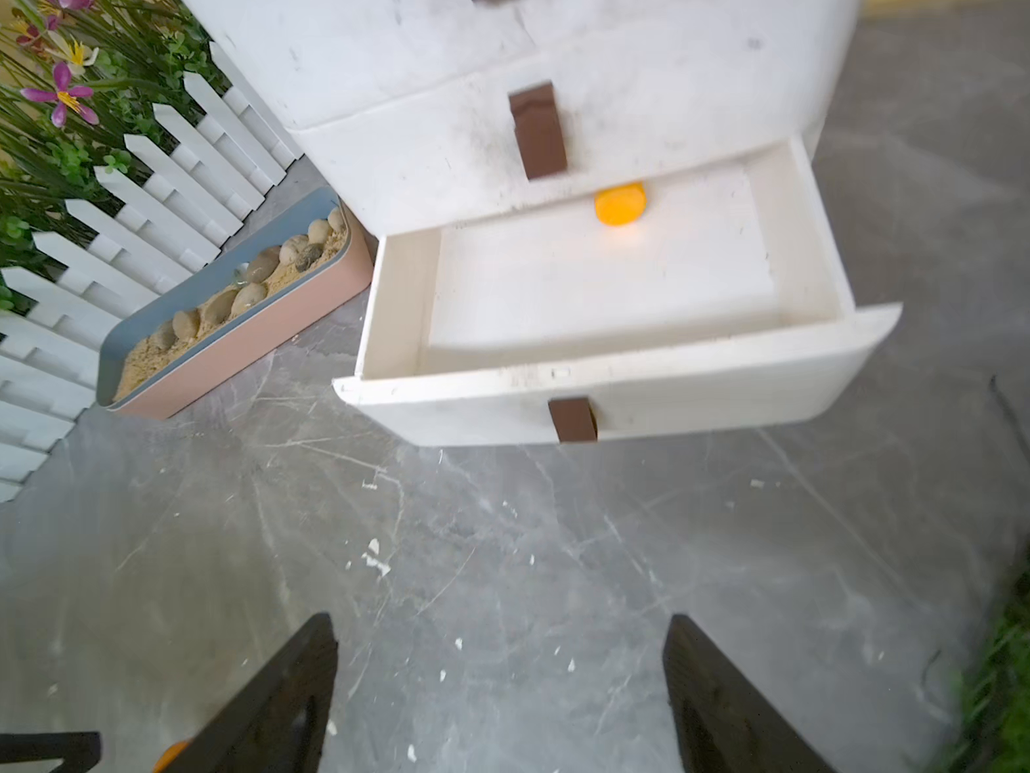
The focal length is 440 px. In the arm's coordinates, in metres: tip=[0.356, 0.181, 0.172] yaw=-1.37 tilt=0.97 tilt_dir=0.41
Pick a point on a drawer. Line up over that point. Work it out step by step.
Drawer: pixel (690, 317)
Spot straight below the gripper: (577, 634)
Gap right in the image ≈ 0.084 m
Gap up in the image ≈ 0.166 m
Image right, in the arm's axes = (cos(yaw), sin(yaw)) = (cos(-1.37), sin(-1.37)) = (0.199, -0.980)
Image up, in the arm's axes = (-sin(yaw), cos(yaw)) = (0.980, 0.199)
Move = gap right * image right + gap up * image up = 0.084 * (0.199, -0.980) + 0.166 * (0.980, 0.199) = (0.179, -0.049) m
Goal = tip + move = (0.356, 0.181) + (0.179, -0.049) = (0.535, 0.132) m
Length of the move = sqrt(0.179^2 + (-0.049)^2) = 0.186 m
Lined up to begin with (within 0.02 m)? 0.186 >= 0.02, so no
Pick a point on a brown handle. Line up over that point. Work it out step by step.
Brown handle: pixel (572, 412)
Spot straight below the gripper: (577, 634)
Gap right in the image ≈ 0.011 m
Gap up in the image ≈ 0.093 m
Image right, in the arm's axes = (cos(yaw), sin(yaw)) = (cos(-1.37), sin(-1.37)) = (0.199, -0.980)
Image up, in the arm's axes = (-sin(yaw), cos(yaw)) = (0.980, 0.199)
Move = gap right * image right + gap up * image up = 0.011 * (0.199, -0.980) + 0.093 * (0.980, 0.199) = (0.093, 0.008) m
Goal = tip + move = (0.356, 0.181) + (0.093, 0.008) = (0.449, 0.189) m
Length of the move = sqrt(0.093^2 + 0.008^2) = 0.093 m
Lined up to begin with (within 0.02 m)? 0.093 >= 0.02, so no
